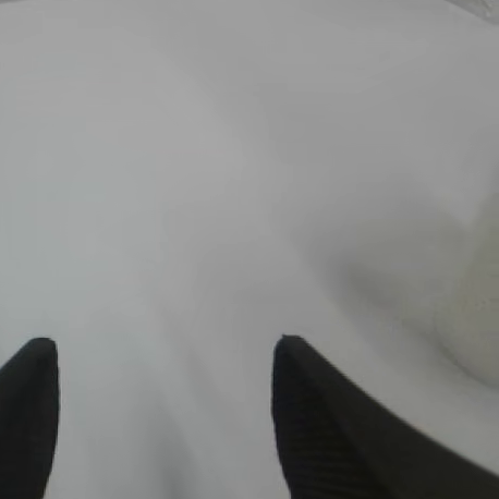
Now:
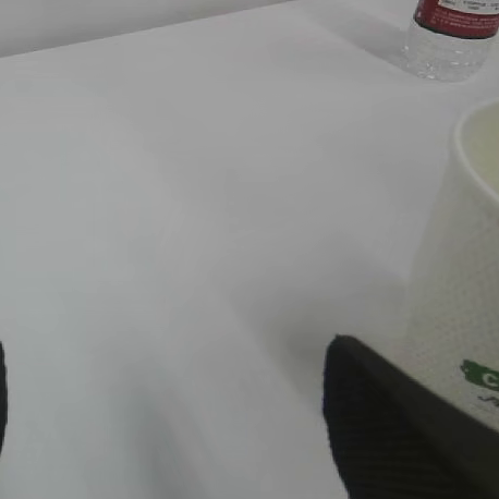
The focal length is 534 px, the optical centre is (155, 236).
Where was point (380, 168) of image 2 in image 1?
[450, 115]
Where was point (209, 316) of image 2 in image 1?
[265, 250]
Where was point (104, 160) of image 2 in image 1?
[161, 96]
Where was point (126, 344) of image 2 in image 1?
[181, 271]
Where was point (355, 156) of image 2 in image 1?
[423, 102]
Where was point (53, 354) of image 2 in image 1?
[110, 275]
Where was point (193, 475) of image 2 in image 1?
[245, 393]
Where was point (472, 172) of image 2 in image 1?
out of view
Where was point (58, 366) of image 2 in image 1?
[114, 286]
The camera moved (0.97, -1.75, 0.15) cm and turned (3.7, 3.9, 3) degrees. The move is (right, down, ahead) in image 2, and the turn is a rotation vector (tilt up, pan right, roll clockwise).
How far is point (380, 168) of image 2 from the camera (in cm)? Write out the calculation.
In image 1: (450, 115)
Lens distortion: small
Corrected for the turn = (450, 115) rotated by (-3.7, -3.9, -3) degrees = (395, 141)
Parallax in y = 141 - 168 = -27 px
Pixels from centre = 141 - 236 = -95 px
Depth = (focal length * move down - pixels from centre * move ahead) / parallax = (534 * (-1.75) - (-95) * 0.15) / (-27) = (-934.5 - (-14.25)) / (-27) = -920.25 / (-27) = 34.1 cm
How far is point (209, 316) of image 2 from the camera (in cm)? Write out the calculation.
In image 1: (265, 250)
Lens distortion: small
Corrected for the turn = (265, 250) rotated by (-3.7, -3.9, -3) degrees = (229, 279)
Parallax in y = 279 - 316 = -37 px
Pixels from centre = 279 - 236 = 43 px
Depth = (focal length * move down - pixels from centre * move ahead) / parallax = (534 * (-1.75) - 43 * 0.15) / (-37) = (-934.5 - 6.45) / (-37) = -940.95 / (-37) = 25.4 cm
